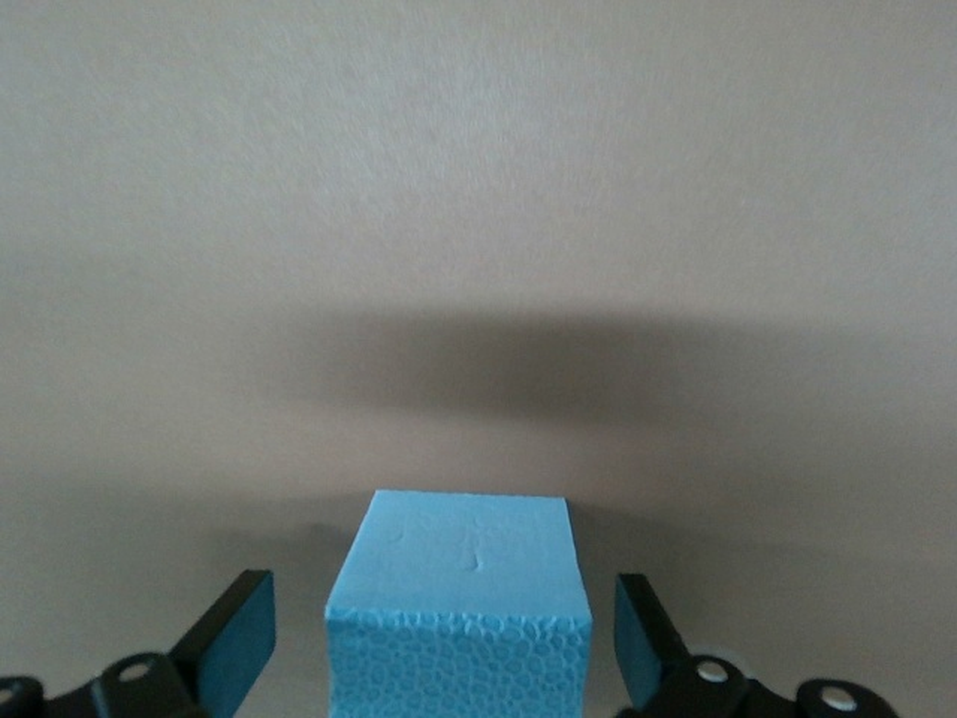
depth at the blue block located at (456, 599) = 0.13m.
